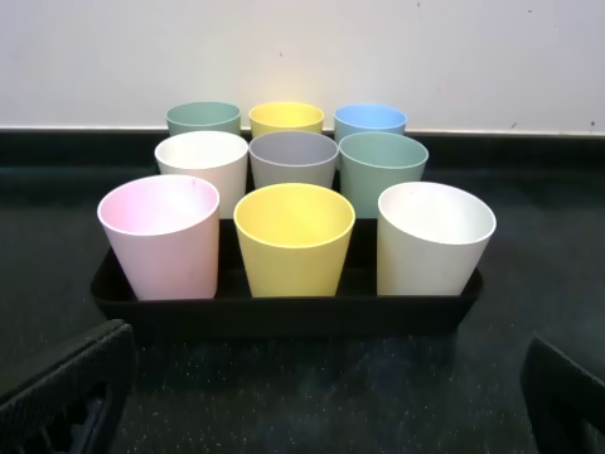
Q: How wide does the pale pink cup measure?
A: Approx. 6.7 cm.
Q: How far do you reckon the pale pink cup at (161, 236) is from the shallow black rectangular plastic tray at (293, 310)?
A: Approx. 9.5 cm.
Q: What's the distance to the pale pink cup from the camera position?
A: Approx. 23.7 cm.
